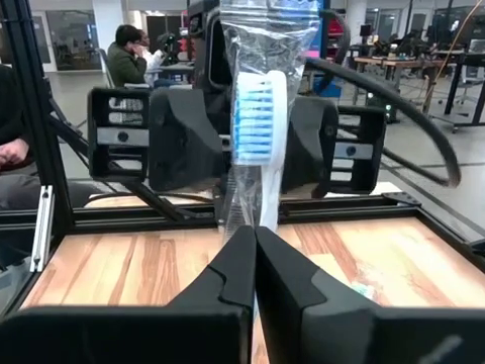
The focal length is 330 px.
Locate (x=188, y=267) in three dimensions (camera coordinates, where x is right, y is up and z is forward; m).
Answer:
(-0.092, -0.144, 0.546)

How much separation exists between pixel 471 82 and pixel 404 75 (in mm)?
930

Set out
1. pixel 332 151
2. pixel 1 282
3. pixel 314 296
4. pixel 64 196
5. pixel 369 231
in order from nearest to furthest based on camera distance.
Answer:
pixel 314 296, pixel 332 151, pixel 64 196, pixel 369 231, pixel 1 282

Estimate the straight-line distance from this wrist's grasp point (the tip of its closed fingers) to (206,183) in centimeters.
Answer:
5.3

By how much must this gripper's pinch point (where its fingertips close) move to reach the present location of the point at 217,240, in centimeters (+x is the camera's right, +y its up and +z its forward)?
(-5.2, -9.2, 51.5)

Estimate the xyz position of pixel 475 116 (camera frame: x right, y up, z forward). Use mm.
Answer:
(3080, 864, 4512)

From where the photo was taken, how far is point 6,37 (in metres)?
0.484

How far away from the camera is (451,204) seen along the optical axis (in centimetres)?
271.2

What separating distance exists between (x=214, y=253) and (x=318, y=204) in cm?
27.4

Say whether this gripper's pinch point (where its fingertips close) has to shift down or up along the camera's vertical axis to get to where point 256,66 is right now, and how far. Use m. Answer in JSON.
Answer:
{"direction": "up", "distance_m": 0.062}

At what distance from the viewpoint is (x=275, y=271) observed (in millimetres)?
75

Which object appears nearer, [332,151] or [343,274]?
[332,151]

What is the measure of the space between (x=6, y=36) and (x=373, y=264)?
69.5cm

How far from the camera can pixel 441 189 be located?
2953 mm

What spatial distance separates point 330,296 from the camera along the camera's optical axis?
0.062 meters

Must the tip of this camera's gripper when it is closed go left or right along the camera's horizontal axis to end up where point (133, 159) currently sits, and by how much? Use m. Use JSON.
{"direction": "left", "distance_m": 0.072}

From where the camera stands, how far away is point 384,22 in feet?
17.140

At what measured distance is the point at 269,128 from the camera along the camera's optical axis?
116 millimetres

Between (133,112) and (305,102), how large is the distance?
0.103 meters

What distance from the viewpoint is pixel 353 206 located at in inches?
28.67

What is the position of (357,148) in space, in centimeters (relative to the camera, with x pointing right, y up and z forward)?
(7.5, 2.1, 21.9)

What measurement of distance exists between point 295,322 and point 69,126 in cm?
58.6

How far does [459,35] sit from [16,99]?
16.151 ft

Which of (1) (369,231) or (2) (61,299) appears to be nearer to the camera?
(2) (61,299)

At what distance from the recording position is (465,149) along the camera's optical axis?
390.8cm

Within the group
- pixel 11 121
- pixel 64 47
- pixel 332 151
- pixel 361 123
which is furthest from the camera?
pixel 64 47
